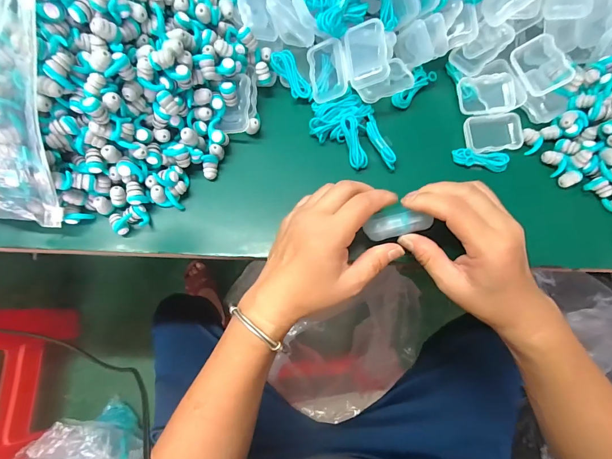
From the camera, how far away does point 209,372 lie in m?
0.256

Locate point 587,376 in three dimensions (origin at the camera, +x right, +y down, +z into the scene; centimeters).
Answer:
(21.3, 11.2, 25.3)

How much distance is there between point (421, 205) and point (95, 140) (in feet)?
0.861

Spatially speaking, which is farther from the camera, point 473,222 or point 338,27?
point 338,27

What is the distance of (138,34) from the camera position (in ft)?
0.868

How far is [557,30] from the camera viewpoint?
37.0 cm

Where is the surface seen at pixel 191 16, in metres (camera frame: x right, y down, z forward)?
(-0.098, -0.181, 0.282)

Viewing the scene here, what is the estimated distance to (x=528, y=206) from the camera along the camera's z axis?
13.94 inches

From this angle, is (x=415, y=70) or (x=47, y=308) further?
(x=47, y=308)

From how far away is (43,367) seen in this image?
32.09 inches

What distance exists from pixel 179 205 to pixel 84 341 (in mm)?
842

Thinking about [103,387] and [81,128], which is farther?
[103,387]

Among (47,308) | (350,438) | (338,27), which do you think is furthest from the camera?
(47,308)

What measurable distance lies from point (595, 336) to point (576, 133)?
0.659 metres

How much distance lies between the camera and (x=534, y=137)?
0.332 metres

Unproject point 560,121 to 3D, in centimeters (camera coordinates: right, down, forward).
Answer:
(24.8, -10.5, 33.2)

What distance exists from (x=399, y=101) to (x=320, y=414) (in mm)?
419

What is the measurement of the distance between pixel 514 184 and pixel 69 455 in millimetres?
880

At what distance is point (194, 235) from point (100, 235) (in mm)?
81

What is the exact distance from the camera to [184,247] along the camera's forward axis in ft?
0.962

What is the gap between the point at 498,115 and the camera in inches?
13.39

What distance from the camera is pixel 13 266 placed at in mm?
883

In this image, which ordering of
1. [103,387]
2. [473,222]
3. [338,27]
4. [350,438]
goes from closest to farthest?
[473,222], [338,27], [350,438], [103,387]
